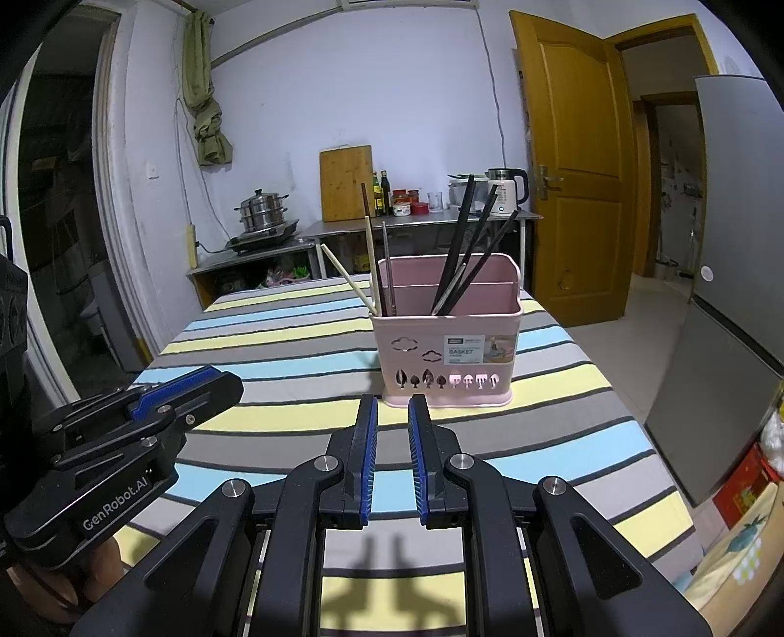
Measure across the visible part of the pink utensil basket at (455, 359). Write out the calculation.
Real size ~ 13.5 cm
Edge pixels: (374, 333), (519, 329)
Size in pixels = sqrt((519 - 374)**2 + (333 - 329)**2) = 145 px
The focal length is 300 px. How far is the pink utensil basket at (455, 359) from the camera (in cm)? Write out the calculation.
Depth = focal length * real size / size in pixels = 300 * 13.5 / 145 = 27.9 cm
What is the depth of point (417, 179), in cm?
158.1
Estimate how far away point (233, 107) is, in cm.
130.1
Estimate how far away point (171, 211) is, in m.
1.150
